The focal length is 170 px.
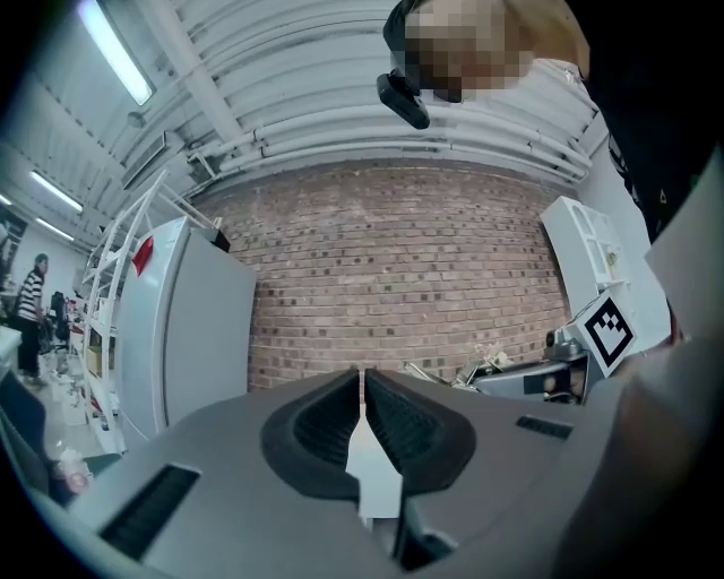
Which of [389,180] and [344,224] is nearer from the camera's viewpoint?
[344,224]

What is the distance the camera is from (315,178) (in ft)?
4.427

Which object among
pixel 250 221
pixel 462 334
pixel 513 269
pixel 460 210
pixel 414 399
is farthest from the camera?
pixel 250 221

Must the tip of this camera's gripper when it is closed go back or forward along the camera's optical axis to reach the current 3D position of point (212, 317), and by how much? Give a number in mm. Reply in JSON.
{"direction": "forward", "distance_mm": 531}

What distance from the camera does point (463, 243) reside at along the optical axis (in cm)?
105.9

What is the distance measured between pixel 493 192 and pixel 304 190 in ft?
5.491

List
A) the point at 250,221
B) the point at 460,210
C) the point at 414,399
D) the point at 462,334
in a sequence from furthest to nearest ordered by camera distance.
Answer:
the point at 250,221
the point at 460,210
the point at 462,334
the point at 414,399

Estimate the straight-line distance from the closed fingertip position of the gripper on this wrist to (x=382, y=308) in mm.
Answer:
869

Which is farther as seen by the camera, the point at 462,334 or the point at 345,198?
the point at 345,198

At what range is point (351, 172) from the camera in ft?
4.382

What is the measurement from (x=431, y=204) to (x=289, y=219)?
43.36 inches

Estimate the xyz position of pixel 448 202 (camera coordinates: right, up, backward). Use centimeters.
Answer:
(68.2, 66.0, -117.1)

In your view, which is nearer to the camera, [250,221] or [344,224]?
[344,224]

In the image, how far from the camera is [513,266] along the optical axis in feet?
3.244

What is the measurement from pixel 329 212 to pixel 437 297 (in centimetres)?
96.1

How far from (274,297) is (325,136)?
4.367ft

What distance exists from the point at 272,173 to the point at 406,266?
1.628 meters

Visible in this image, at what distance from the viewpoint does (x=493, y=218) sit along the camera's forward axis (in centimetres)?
110.9

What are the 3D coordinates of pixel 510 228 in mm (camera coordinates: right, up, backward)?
(1201, 470, -1076)

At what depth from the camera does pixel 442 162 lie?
4.371 ft

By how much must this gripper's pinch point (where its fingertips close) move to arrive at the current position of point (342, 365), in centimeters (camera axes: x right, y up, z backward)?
(-11.2, -38.1, -78.1)

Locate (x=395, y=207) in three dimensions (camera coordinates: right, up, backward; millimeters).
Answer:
(253, 590, -1179)

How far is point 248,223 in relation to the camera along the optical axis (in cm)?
126.2

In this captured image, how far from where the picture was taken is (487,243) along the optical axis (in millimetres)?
1050

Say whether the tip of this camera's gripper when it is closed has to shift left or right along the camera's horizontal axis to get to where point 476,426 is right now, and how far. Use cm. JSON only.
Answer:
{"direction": "right", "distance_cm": 3.0}

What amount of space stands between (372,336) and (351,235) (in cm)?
66.8

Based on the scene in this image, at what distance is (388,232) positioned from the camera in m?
1.117
